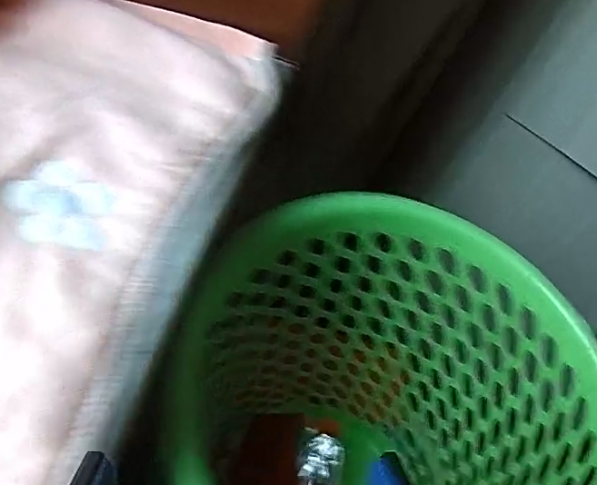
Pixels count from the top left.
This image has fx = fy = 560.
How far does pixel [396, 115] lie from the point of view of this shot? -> 71.8 cm or so.
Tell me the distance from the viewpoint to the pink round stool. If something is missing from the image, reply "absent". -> absent
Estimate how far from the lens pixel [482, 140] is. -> Close to 58.5 cm.
